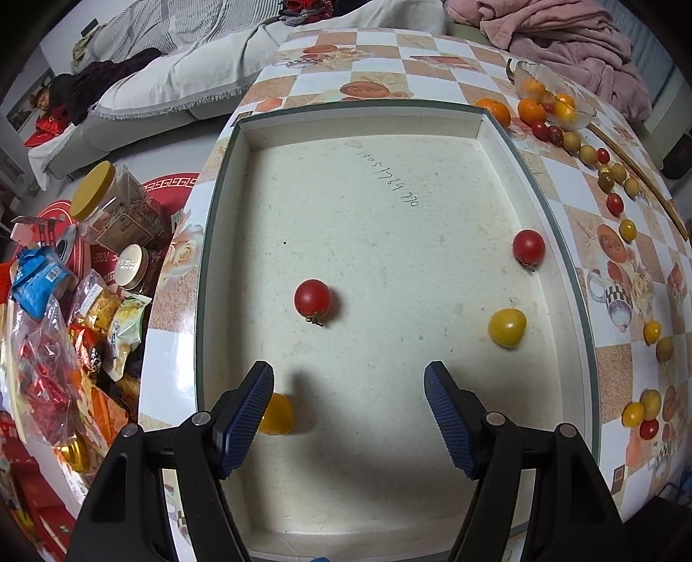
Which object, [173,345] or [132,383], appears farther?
[132,383]

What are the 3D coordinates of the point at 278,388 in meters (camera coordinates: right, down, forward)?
(-0.038, 0.050, 0.134)

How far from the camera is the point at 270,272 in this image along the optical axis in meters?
0.155

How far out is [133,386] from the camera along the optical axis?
0.250 meters

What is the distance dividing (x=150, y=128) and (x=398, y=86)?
50.67 inches

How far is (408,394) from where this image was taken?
130 millimetres

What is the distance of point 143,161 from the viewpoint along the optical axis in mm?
1006

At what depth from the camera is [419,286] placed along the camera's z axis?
148 millimetres

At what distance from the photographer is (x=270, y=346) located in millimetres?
141

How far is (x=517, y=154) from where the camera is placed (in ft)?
0.476

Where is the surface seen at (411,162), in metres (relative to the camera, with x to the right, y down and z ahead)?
(0.048, -0.100, 0.180)

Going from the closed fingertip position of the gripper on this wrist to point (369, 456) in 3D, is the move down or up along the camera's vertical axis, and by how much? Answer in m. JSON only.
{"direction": "down", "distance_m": 0.049}

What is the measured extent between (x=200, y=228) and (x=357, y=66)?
0.279 m

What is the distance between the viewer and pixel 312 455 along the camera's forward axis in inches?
4.79

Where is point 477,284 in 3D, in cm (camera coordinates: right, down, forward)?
(7.8, -0.7, 14.8)

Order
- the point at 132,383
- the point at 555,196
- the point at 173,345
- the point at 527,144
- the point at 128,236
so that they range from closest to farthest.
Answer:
the point at 173,345, the point at 555,196, the point at 527,144, the point at 132,383, the point at 128,236

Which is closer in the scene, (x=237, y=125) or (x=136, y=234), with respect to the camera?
(x=237, y=125)

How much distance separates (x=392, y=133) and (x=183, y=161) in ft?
4.015

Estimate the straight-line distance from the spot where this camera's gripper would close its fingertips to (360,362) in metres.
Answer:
0.009

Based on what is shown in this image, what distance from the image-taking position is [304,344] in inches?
5.53

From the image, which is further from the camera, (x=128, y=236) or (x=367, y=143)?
(x=128, y=236)

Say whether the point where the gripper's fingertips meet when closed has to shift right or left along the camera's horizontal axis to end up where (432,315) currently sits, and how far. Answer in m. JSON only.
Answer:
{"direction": "right", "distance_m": 0.047}

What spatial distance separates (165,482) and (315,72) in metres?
0.432

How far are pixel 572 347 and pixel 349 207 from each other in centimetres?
16.7

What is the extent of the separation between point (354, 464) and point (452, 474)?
55mm

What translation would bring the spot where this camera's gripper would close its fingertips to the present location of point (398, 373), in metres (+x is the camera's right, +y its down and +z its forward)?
(0.026, 0.006, 0.003)

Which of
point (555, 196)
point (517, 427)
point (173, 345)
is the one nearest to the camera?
point (517, 427)
